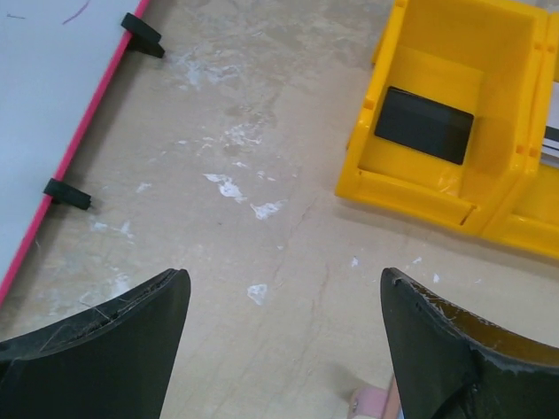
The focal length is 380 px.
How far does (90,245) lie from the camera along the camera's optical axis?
32.3 centimetres

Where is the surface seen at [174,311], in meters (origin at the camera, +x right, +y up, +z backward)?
(-0.036, -0.035, -0.131)

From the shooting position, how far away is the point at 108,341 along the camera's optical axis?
0.286 feet

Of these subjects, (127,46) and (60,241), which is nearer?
(60,241)

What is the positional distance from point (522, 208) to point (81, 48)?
394 mm

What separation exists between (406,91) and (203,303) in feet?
0.857

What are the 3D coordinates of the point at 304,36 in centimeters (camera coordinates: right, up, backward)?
(2.4, 16.6, -36.6)

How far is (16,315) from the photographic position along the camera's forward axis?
0.311 meters

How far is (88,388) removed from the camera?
80mm

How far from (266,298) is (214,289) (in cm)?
4.3

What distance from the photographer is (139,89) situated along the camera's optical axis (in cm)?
35.3

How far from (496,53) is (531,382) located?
0.358 meters

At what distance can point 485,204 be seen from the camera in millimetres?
276

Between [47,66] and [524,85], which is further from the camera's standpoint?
[47,66]

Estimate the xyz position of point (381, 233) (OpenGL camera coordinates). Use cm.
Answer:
(8.8, -2.1, -32.4)

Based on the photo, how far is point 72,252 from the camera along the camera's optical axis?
1.055ft

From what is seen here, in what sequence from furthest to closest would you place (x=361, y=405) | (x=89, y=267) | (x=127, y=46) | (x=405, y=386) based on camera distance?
(x=127, y=46)
(x=89, y=267)
(x=361, y=405)
(x=405, y=386)

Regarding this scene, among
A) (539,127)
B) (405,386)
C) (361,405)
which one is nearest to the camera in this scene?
(405,386)

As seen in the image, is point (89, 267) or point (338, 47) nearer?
point (89, 267)

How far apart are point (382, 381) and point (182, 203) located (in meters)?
0.220

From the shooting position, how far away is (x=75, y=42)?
30.6 centimetres

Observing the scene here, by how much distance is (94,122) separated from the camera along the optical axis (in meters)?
0.345

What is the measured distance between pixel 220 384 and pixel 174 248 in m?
0.115
